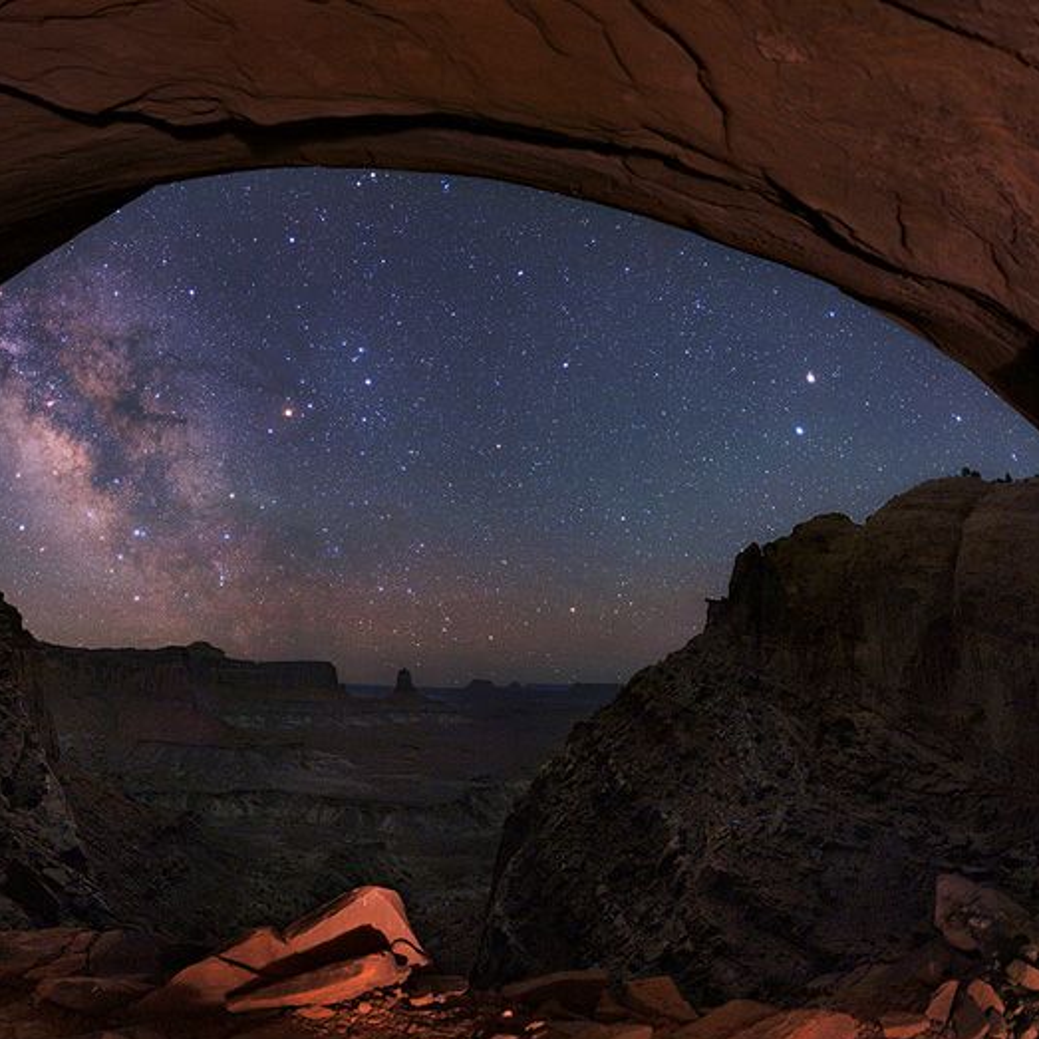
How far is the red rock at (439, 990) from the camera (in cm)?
445.9
